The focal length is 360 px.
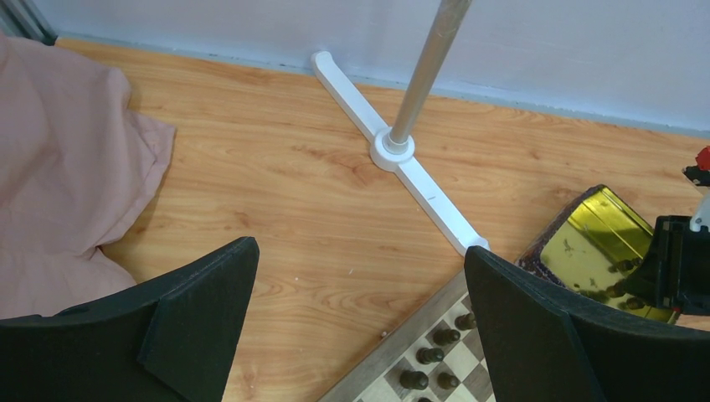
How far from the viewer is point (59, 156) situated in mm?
393

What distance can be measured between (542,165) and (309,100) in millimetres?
369

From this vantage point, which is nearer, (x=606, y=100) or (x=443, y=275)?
(x=443, y=275)

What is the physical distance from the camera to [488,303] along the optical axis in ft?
0.394

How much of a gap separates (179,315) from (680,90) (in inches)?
30.69

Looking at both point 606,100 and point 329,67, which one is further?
point 606,100

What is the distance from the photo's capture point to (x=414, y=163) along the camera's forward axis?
1.609 feet

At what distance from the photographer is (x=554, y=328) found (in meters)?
0.078

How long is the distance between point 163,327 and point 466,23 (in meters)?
0.522

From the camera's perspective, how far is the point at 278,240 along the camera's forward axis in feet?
1.428

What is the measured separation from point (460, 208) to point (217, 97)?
0.371 meters

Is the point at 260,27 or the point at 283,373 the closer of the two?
the point at 283,373

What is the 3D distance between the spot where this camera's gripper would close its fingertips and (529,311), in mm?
73

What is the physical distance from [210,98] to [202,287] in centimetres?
46.3

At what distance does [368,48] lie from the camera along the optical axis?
52.9 cm

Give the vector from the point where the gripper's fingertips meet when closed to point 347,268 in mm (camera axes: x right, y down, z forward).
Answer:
(-16, 58, 287)

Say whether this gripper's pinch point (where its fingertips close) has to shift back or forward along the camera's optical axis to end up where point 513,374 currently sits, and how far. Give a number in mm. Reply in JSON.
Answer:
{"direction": "back", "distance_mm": 50}

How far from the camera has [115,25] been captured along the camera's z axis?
0.501 m

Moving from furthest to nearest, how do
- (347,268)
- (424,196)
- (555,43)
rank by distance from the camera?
(555,43) → (424,196) → (347,268)

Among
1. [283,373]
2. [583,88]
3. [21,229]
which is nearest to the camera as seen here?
[21,229]

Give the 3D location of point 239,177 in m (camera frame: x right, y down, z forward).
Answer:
(-0.154, -0.034, 0.459)

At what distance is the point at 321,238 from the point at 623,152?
0.527 meters

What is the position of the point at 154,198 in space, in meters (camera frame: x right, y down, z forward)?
(-0.247, -0.008, 0.429)

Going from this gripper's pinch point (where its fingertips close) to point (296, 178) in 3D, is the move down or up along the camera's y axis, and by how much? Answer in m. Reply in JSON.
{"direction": "up", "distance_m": 0.052}

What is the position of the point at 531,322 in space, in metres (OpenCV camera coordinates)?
(0.042, 0.029, 0.089)

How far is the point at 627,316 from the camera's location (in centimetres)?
7.7

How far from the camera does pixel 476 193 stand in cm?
51.4
